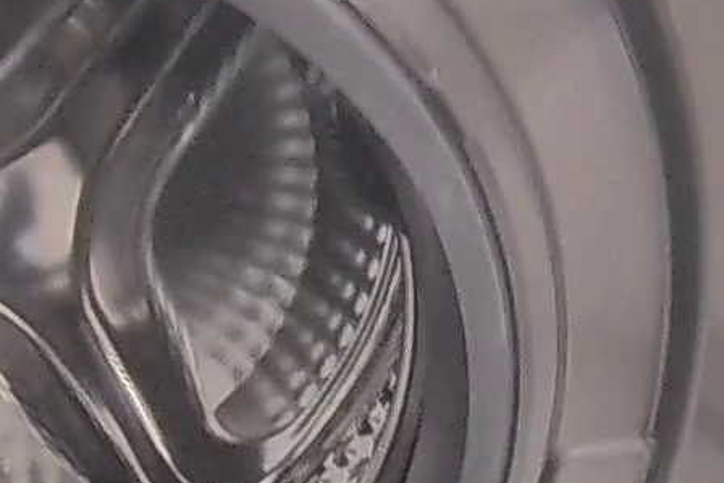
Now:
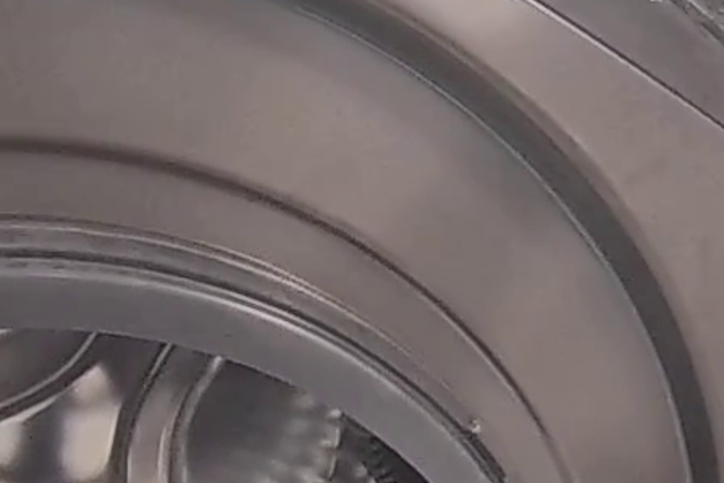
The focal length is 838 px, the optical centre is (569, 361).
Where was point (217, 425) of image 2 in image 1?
[187, 218]
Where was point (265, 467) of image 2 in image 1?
[239, 276]
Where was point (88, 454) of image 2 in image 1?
[51, 240]
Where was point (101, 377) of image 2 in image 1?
[63, 150]
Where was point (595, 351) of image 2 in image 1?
[570, 22]
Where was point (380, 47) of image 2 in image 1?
out of view
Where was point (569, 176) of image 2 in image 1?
out of view
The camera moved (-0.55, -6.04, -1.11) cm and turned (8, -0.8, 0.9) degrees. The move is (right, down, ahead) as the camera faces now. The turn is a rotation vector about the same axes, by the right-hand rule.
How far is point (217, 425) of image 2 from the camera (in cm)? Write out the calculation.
Same point in image 1: (187, 218)
Lens distortion: too large to triangulate
Depth ≈ 48.1 cm
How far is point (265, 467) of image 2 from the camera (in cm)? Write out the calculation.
Same point in image 1: (239, 276)
Lens distortion: too large to triangulate
Depth ≈ 52.4 cm
